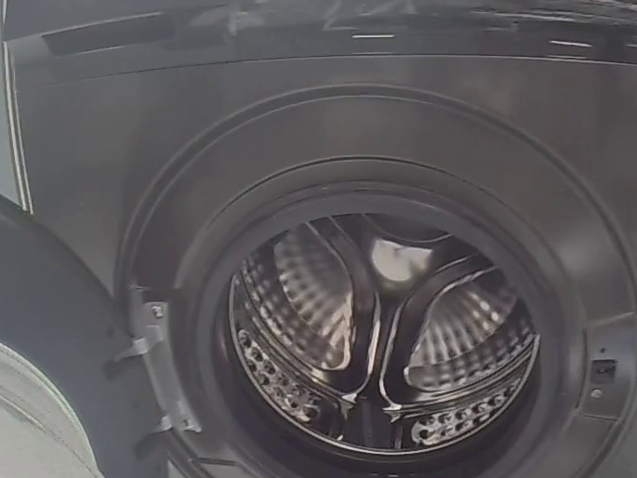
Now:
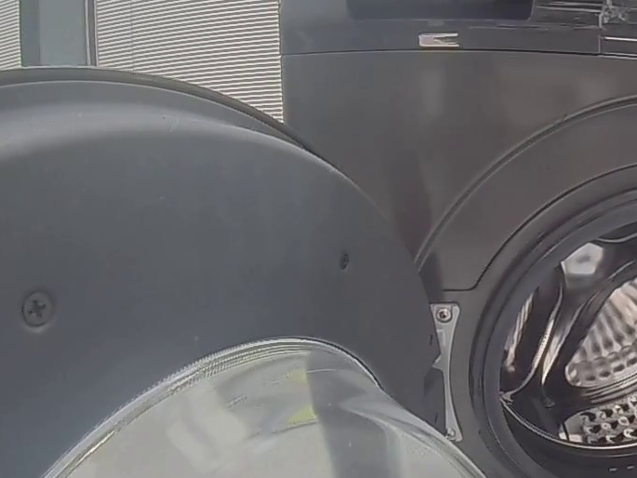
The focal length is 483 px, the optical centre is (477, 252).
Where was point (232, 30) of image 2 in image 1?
hidden
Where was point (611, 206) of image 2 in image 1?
[283, 205]
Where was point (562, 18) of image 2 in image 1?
[205, 29]
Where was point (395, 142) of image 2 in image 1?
[93, 158]
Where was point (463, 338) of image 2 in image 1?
[174, 334]
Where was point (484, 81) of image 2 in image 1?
[149, 98]
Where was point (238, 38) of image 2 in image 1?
hidden
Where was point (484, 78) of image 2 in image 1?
[149, 95]
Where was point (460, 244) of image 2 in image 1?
[156, 246]
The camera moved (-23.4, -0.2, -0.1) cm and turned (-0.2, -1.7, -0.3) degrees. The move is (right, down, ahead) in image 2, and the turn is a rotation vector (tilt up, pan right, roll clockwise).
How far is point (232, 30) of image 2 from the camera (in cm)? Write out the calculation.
Same point in image 1: hidden, so can't triangulate
Depth by eye ≈ 89.7 cm
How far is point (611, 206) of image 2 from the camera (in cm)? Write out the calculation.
Same point in image 1: (283, 205)
Lens distortion: too large to triangulate
Depth by eye ≈ 34.6 cm
